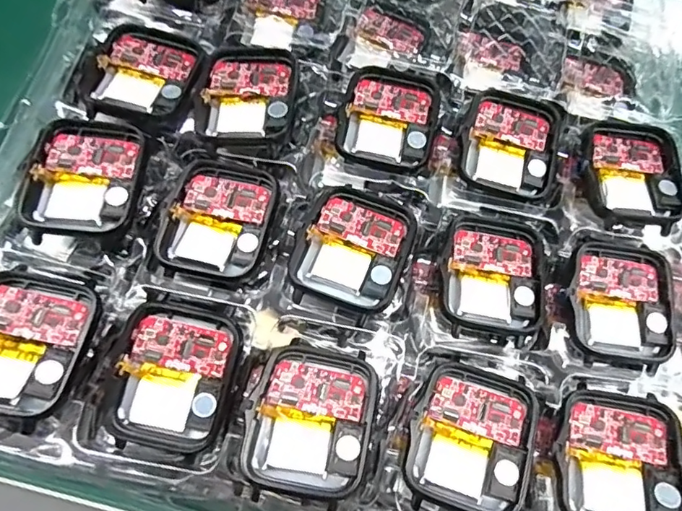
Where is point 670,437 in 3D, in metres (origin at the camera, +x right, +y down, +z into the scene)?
(0.106, 0.059, 0.157)

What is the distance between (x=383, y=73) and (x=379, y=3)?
4.3cm

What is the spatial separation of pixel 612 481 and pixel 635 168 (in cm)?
11.7

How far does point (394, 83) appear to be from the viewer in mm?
208

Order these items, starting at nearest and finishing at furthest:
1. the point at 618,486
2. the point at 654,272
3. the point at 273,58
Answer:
1. the point at 618,486
2. the point at 654,272
3. the point at 273,58

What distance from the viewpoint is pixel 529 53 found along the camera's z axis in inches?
8.80

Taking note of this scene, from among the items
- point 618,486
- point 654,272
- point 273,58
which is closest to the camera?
point 618,486

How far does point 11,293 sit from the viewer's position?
0.173 meters

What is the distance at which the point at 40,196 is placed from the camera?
0.187 m

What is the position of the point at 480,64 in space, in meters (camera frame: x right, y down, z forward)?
(0.061, -0.084, 0.220)

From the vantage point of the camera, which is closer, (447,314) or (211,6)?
(447,314)

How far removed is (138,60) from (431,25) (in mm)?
125

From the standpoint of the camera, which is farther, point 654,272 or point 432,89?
point 432,89

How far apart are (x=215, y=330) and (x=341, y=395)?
46mm

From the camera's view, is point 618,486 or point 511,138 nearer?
point 618,486

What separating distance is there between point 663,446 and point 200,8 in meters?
0.238

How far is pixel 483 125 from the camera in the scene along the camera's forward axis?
20.0 cm

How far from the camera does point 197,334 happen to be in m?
0.170

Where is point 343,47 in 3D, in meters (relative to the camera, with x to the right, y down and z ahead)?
(0.001, -0.089, 0.220)

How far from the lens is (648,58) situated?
22.6cm

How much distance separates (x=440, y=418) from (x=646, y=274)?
0.096 m

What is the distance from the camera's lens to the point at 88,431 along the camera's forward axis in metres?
0.167

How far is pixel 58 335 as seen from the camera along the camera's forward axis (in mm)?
172
